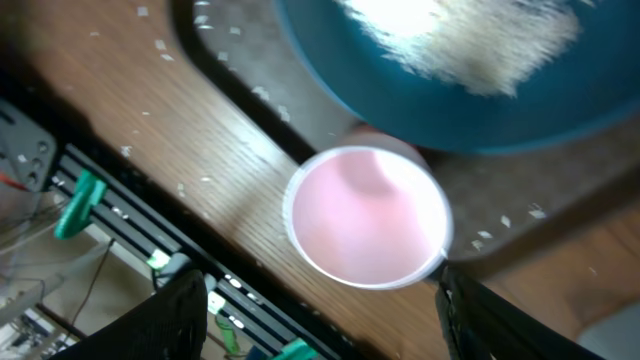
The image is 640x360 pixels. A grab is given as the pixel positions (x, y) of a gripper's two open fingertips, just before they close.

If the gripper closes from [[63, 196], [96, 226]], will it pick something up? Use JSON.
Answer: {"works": true}

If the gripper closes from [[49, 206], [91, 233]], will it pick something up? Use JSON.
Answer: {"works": true}

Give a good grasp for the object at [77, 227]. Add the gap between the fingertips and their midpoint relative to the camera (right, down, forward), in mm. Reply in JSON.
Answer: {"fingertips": [[63, 195], [97, 224]], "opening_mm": 37, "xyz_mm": [-204, 27, 277]}

